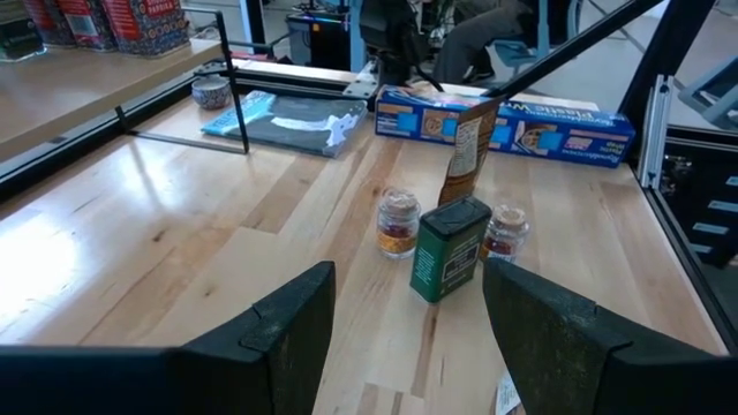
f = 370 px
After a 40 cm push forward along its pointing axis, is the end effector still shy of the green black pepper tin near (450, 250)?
No
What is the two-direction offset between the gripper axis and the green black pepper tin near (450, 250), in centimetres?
5.0 cm to the right, 7.3 cm down.
